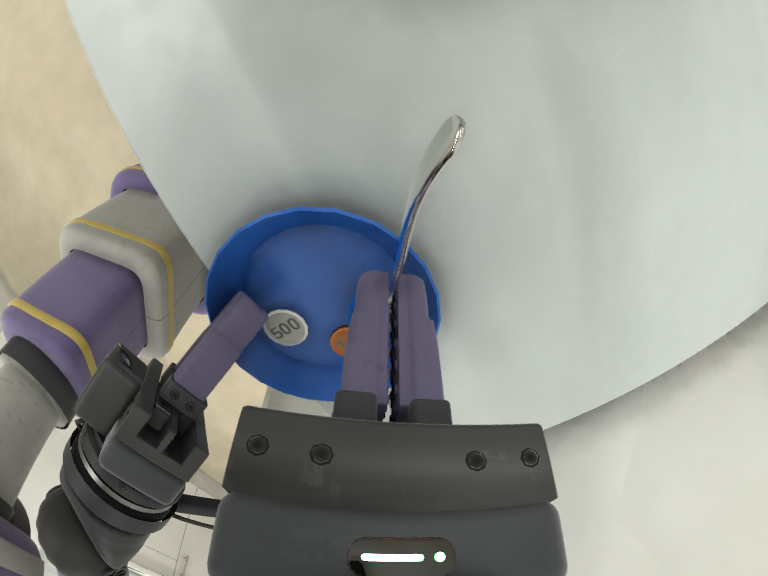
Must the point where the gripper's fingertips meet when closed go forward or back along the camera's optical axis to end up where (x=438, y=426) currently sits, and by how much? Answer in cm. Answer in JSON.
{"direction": "back", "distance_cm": 6.2}

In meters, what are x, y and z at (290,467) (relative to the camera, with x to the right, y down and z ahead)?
(-0.018, 0.034, 0.057)

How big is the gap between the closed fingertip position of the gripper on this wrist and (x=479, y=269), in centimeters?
6.4

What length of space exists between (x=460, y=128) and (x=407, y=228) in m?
0.031

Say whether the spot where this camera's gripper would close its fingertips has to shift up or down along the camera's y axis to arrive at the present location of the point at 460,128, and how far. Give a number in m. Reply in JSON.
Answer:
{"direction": "up", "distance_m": 0.027}

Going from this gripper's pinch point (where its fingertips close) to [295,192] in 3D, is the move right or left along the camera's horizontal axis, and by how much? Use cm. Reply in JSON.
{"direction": "left", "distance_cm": 4.3}

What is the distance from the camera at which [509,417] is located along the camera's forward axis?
0.244 meters

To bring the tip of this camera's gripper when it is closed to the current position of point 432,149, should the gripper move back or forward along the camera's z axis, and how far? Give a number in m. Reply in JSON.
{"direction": "back", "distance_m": 0.071}

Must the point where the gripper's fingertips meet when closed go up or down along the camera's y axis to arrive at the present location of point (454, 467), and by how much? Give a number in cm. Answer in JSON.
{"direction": "down", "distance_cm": 3.6}

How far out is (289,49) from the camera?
0.372ft

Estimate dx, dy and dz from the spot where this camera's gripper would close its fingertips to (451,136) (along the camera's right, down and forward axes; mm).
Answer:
(9, -26, -78)

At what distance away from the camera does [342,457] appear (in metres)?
0.060

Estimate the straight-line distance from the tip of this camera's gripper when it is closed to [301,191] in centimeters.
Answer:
6.3

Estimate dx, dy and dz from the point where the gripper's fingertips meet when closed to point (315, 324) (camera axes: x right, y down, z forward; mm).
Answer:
(-40, 20, 55)

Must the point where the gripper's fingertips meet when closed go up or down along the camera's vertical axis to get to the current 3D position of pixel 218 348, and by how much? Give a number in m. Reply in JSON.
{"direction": "down", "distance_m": 0.027}

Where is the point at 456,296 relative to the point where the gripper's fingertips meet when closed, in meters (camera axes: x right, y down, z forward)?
(0.037, 0.004, 0.050)

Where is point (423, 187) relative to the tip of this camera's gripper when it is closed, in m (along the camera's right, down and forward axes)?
(0.005, -0.020, -0.067)

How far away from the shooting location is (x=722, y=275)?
17.8 cm
